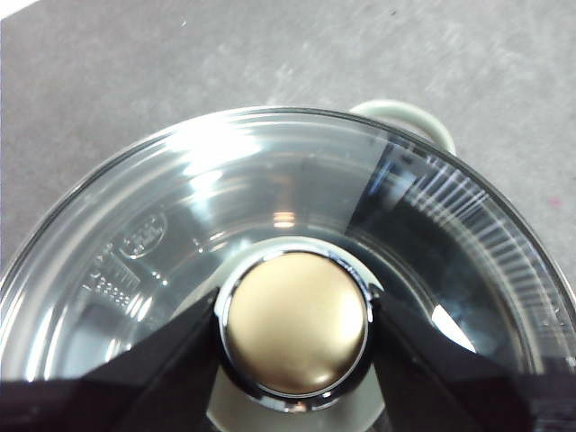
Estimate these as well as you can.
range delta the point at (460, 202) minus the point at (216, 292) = 3.2 in
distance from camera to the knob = 4.1 in
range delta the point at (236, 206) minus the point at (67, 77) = -6.7 in
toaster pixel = not in view
